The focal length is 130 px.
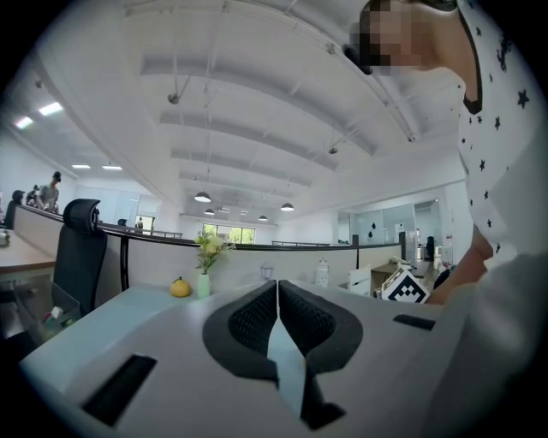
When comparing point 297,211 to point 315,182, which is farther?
point 297,211

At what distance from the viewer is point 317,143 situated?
3.335 m

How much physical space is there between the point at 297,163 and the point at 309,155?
1.917 feet

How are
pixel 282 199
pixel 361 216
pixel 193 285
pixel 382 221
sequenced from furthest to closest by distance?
pixel 282 199
pixel 361 216
pixel 382 221
pixel 193 285

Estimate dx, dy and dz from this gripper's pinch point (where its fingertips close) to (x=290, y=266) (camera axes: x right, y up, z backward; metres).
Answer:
(0.096, -0.273, -0.714)

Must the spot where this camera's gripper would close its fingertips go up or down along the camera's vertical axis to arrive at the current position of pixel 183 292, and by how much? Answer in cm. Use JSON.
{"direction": "down", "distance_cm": 29.3}

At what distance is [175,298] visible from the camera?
1.412ft

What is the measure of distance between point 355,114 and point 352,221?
429.6 cm

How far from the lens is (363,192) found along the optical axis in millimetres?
3437

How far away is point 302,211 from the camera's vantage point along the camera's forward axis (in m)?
5.753

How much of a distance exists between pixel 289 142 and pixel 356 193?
101.96 inches

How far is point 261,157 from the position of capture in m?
4.129

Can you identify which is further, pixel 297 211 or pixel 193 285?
pixel 297 211

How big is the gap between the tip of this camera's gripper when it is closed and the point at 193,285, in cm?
69.3

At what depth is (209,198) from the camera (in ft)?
12.318

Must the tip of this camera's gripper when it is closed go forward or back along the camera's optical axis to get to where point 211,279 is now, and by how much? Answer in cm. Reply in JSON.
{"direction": "forward", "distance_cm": 50.7}

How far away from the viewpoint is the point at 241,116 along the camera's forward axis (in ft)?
8.449

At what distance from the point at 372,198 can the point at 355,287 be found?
131.67 inches

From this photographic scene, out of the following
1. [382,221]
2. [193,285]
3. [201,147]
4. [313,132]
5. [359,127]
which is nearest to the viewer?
[193,285]

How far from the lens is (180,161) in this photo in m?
3.745

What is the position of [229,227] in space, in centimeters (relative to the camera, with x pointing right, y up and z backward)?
(-190.4, -40.5, -527.3)

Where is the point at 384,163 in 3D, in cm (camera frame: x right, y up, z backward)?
(312.2, 153.3, -286.3)

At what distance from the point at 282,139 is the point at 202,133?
223.4cm

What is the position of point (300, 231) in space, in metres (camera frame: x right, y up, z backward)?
(1.144, -0.612, -5.611)

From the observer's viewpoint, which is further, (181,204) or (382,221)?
(181,204)

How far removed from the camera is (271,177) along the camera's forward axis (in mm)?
4955

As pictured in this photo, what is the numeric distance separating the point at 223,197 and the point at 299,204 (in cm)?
364.5
